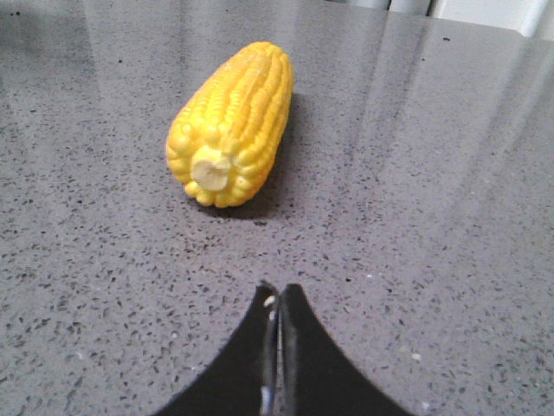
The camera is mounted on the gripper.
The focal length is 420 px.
Question: What is the depth gap between the gripper fingertips and the bright yellow corn cob seen at (223,138), along the approach direction only in centimetres?
Answer: 8.1 centimeters.

Question: The bright yellow corn cob seen at (223,138), left or right of the fingertips, and how much in centimetres?
Answer: 2.4 centimeters to the left.

Question: Find how much the bright yellow corn cob seen at (223,138) is above or below the end effector axis, per the wrist camera. (in centimetres)
Answer: 3.1 centimeters up.

